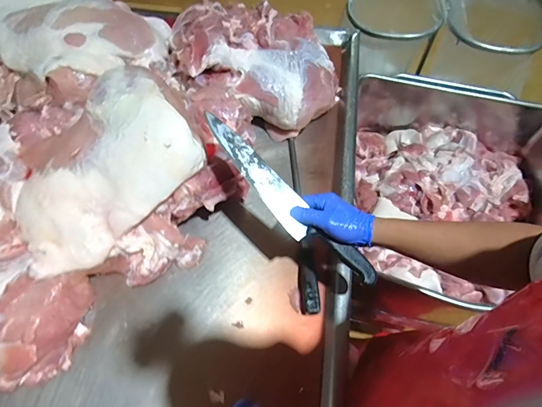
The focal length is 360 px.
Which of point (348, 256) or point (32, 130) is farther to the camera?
point (32, 130)

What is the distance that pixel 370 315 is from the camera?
1019 millimetres

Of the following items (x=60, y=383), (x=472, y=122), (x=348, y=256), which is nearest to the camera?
(x=348, y=256)

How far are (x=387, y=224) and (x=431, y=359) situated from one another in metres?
0.209

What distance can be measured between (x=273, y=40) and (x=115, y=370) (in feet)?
2.422

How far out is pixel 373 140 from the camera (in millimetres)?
1234

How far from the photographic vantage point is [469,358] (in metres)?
0.260

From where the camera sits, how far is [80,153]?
63.2cm

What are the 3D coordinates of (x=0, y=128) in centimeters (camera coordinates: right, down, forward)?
(-51.4, -14.2, 70.9)

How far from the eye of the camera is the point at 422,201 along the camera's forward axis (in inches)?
40.51

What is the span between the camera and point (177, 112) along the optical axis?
0.614 meters

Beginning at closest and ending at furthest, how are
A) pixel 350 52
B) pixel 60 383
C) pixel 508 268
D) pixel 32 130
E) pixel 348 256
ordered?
pixel 508 268
pixel 348 256
pixel 60 383
pixel 32 130
pixel 350 52

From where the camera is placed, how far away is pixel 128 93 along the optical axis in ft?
2.110

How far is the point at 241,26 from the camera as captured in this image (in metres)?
0.862

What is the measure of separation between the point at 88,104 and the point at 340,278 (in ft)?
1.834

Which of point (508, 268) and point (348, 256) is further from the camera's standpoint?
point (348, 256)

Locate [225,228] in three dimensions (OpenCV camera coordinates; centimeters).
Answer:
(-8.8, 4.9, 71.0)

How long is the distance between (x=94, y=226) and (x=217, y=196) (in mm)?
208

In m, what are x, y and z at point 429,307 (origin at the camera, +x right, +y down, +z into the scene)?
(0.412, 0.269, 0.908)

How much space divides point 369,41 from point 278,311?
2.817ft

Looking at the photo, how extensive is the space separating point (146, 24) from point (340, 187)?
60.1 cm

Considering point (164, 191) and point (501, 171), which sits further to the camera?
point (501, 171)

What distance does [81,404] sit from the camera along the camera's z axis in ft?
1.899
